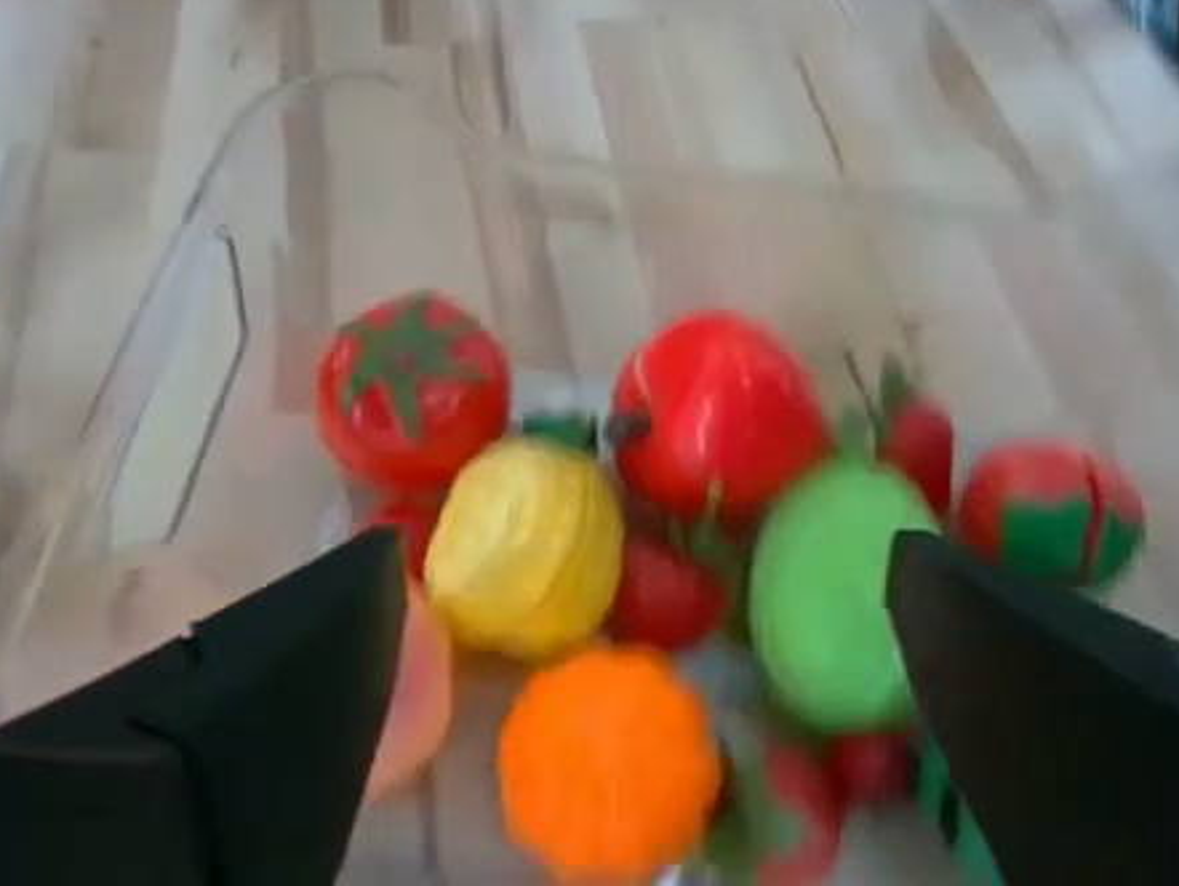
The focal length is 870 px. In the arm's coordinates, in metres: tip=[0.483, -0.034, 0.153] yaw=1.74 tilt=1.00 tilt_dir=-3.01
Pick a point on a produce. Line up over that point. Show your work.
Produce: at (609, 756)
Where the gripper would land: (598, 773)
Error right in the picture ≈ 0.003 m
Error up in the picture ≈ 0.004 m
Picture right, in the arm's axes = (cos(yaw), sin(yaw)) = (cos(1.74), sin(1.74)) = (-0.168, 0.986)
Picture up, in the arm's axes = (-sin(yaw), cos(yaw)) = (-0.986, -0.168)
Move = error right · picture right + error up · picture up = 0.003 · (-0.168, 0.986) + 0.004 · (-0.986, -0.168) = (-0.004, 0.002) m
New position = tip + move = (0.483, -0.034) + (-0.004, 0.002) = (0.479, -0.032) m
Length of the move = √((-0.004)² + 0.002²) = 0.004 m
Already lined up (within 0.02 m)? 0.004 < 0.02, so yes
